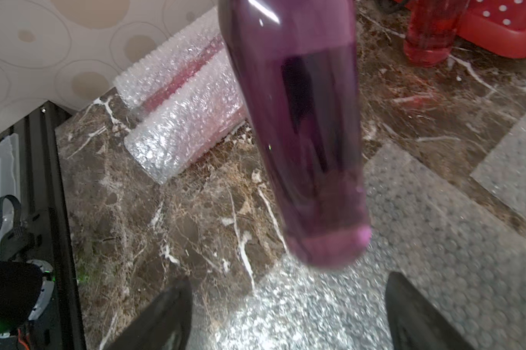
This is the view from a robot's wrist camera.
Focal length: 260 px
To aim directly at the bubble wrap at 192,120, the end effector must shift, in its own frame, down.
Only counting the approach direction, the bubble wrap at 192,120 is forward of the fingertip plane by 20.3 centimeters.
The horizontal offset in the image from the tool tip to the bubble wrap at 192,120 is 10.7 centimeters to the left.
